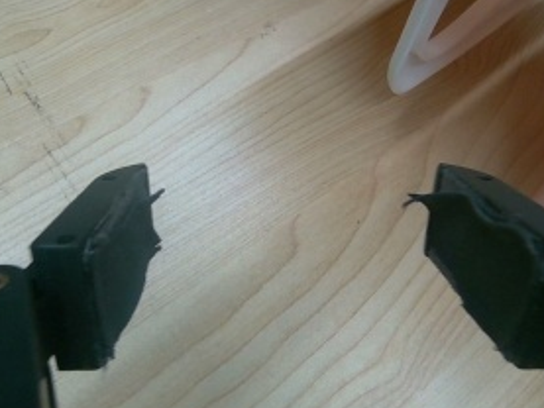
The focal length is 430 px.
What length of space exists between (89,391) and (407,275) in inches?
5.28

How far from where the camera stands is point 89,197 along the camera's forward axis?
0.285 ft

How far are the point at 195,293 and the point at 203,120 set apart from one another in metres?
0.08

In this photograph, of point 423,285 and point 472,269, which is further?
point 423,285

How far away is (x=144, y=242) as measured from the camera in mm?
96

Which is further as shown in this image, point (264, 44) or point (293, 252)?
point (264, 44)

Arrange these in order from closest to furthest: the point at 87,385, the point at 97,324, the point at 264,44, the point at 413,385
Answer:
1. the point at 97,324
2. the point at 87,385
3. the point at 413,385
4. the point at 264,44

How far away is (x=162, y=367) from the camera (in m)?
0.15

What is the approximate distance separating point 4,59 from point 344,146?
0.17 m

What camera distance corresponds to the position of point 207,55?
0.718 feet

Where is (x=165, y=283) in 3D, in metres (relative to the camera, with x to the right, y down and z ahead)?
(-0.042, 0.031, 0.167)

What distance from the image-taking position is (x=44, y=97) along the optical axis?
0.628ft

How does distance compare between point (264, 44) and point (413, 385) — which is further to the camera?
point (264, 44)

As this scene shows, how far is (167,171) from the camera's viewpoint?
0.19 metres

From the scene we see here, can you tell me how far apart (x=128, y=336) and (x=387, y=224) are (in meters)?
0.12

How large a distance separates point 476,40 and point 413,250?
0.498 ft

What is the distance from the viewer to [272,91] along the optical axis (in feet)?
0.71

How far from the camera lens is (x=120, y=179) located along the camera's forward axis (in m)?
0.09

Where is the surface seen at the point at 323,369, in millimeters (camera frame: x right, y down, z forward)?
(19, 64, 165)

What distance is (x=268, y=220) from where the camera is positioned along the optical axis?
0.19m

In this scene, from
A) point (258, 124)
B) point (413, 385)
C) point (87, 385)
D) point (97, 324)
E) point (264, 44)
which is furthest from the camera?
point (264, 44)

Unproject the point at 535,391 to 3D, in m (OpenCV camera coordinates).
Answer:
(0.107, 0.076, 0.177)

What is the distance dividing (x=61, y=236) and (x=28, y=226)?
0.11 meters
